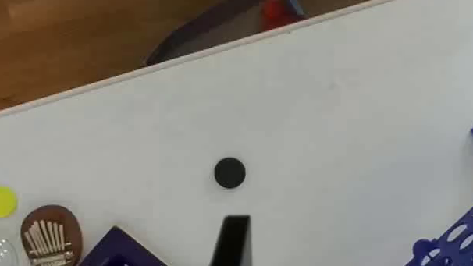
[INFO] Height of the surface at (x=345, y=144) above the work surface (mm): 0
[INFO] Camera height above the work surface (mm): 581
